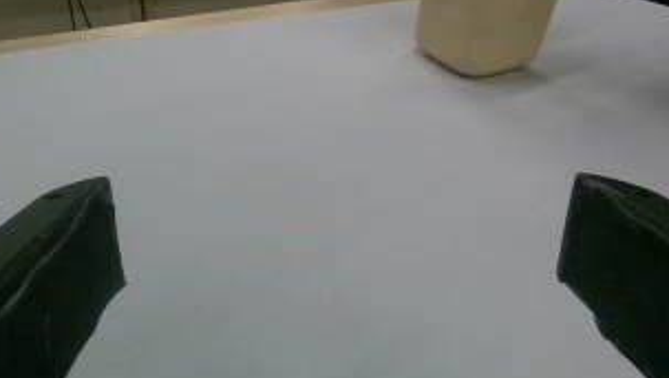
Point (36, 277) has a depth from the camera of 0.063 m.
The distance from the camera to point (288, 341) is 0.186 m.
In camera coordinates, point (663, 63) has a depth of 0.441 m.
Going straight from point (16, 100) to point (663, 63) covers 0.525 m.
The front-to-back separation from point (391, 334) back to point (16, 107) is 0.102 m.
